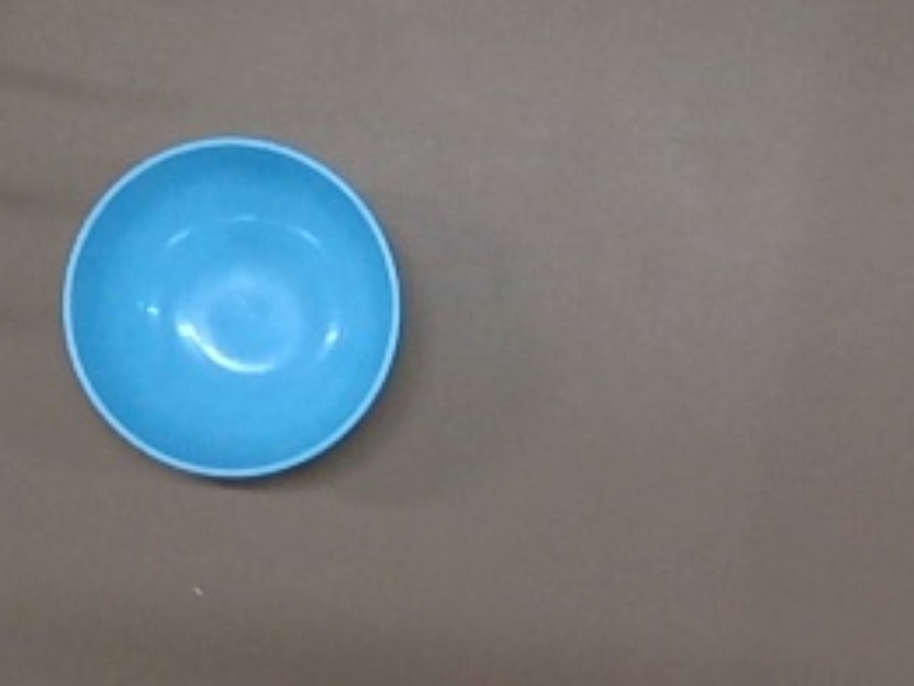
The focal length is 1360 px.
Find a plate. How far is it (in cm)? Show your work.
Pixel: (236, 292)
Endpoints: (67, 341), (397, 275)
Apparent size = √((397 - 67)² + (341 - 275)²) = 337 px
Actual size ≈ 13.5 cm
Distance from the camera = focal length × actual size / apparent size = 1360 × 13.5 / 337 = 54.5 cm
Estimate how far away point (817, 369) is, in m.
0.586
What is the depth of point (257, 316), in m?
0.576
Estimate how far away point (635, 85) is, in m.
0.579
